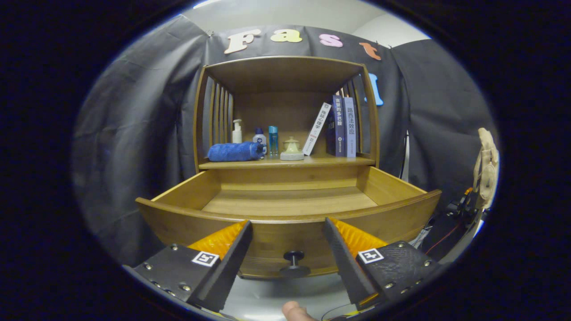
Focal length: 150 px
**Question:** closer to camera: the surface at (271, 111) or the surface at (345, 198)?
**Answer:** The surface at (345, 198)

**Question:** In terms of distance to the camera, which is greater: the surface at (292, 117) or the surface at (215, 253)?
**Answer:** The surface at (292, 117)

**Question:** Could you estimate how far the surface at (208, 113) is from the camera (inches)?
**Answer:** 26.2 inches

